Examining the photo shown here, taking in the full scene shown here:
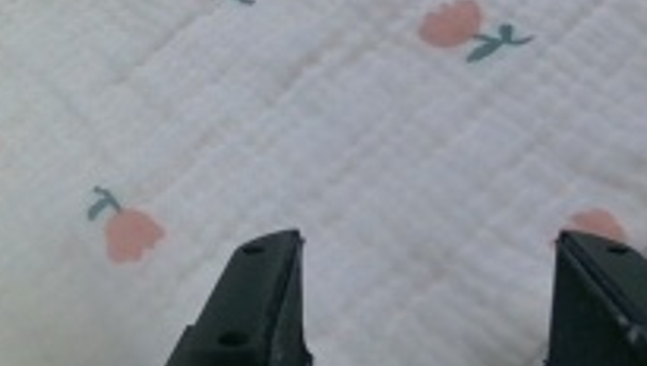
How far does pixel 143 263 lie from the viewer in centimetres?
16.9

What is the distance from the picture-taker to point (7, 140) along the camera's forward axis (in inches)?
8.09

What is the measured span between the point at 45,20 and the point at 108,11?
0.024 meters

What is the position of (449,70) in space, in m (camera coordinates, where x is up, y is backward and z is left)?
(0.028, -0.177, -0.033)

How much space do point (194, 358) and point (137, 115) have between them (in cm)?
13.4

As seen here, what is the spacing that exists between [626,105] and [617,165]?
17 mm

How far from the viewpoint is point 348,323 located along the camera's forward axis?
145 mm

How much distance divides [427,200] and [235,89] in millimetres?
63

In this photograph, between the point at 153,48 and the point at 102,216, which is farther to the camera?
the point at 153,48

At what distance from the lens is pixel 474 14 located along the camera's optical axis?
186 millimetres

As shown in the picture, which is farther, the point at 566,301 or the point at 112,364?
the point at 112,364

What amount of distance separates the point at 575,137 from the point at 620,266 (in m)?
0.077

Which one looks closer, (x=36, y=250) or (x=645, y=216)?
(x=645, y=216)

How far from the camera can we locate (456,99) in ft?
0.562

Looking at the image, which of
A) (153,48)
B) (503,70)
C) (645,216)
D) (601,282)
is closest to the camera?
(601,282)

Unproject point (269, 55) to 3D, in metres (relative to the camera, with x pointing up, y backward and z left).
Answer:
(0.035, -0.193, 0.014)

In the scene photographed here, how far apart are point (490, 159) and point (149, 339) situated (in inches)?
3.48

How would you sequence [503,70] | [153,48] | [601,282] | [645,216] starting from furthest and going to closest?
[153,48]
[503,70]
[645,216]
[601,282]

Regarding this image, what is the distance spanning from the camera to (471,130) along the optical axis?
165 mm

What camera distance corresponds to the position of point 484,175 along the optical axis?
0.514 ft

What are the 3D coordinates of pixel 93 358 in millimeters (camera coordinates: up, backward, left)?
(-40, -157, 52)

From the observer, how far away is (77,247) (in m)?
0.177

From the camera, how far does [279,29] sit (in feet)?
0.653
